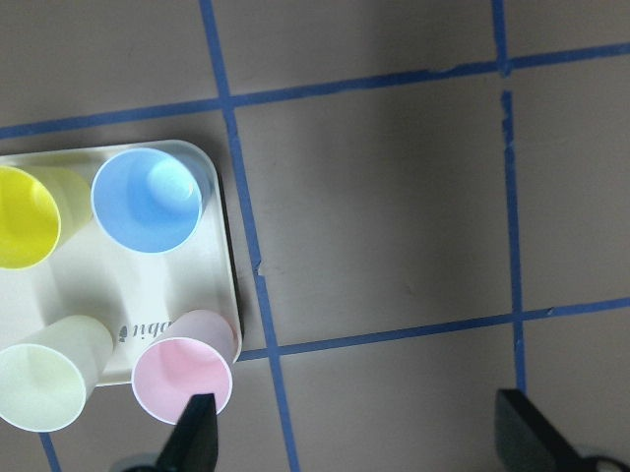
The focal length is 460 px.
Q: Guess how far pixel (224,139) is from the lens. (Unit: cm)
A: 39.8 cm
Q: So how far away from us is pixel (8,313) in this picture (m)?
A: 0.424 m
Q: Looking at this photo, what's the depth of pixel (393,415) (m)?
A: 0.467 m
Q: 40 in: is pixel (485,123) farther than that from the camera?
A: no
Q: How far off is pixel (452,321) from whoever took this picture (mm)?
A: 446 mm
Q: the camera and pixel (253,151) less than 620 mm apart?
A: yes
